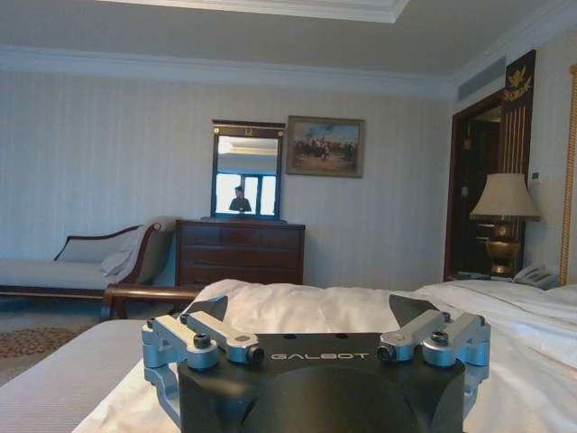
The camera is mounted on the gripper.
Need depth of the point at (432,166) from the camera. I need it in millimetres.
It's about 3804 millimetres away.
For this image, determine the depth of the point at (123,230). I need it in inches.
Maybe 140.5 inches.
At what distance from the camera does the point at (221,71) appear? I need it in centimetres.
About 365.5 centimetres.
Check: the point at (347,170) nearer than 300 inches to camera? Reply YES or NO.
YES
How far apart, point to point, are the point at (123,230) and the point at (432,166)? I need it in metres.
Looks like 3.286 metres.
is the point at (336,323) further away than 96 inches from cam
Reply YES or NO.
NO
